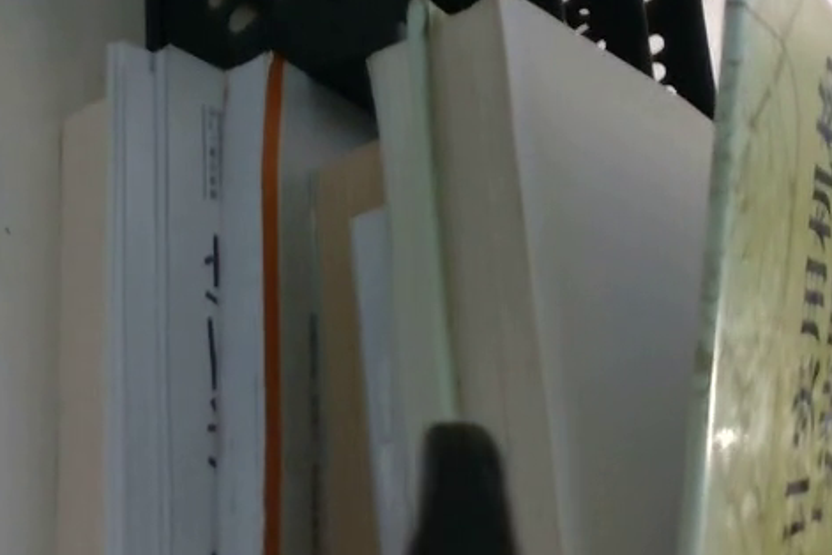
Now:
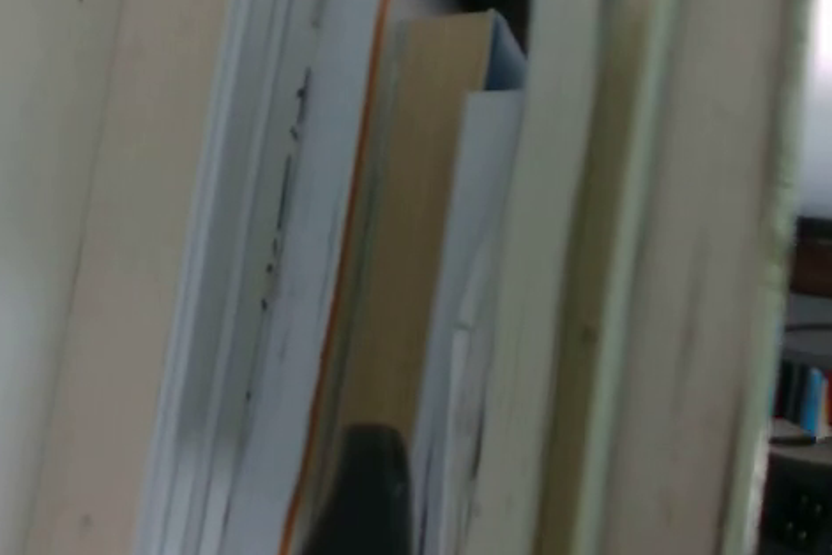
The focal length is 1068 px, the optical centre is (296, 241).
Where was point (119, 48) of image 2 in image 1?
[61, 266]
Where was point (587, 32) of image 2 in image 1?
[423, 129]
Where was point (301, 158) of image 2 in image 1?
[221, 317]
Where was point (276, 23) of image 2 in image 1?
[162, 205]
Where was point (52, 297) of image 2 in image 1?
[31, 504]
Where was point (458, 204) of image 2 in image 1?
[367, 320]
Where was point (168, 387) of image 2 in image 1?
out of view
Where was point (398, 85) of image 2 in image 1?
[313, 227]
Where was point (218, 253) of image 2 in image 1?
[140, 424]
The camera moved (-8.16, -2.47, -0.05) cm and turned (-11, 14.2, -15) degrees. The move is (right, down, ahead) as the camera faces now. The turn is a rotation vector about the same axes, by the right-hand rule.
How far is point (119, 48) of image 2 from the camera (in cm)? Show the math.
Match in image 1: (61, 266)
Lens distortion: small
With the camera's turn undone = (61, 266) rotated by (11, -14.2, 15) degrees = (-215, -54)
Shift in x = -215 − 119 = -334 px
Pixels from centre = -215 − 296 = -511 px
Depth = (focal length × move right − pixels from centre × move ahead) ÷ shift = (1068 × (-8.16) − (-511) × (-0.05)) ÷ (-334) = (-8714.88 − 25.55) ÷ (-334) = -8740.43 ÷ (-334) = 26.2 cm
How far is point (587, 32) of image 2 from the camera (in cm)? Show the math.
Match in image 1: (423, 129)
Lens distortion: small
With the camera's turn undone = (423, 129) rotated by (11, -14.2, 15) degrees = (212, -80)
Shift in x = 212 − 587 = -375 px
Pixels from centre = 212 − 296 = -84 px
Depth = (focal length × move right − pixels from centre × move ahead) ÷ shift = (1068 × (-8.16) − (-84) × (-0.05)) ÷ (-375) = (-8714.88 − 4.2) ÷ (-375) = -8719.08 ÷ (-375) = 23.3 cm
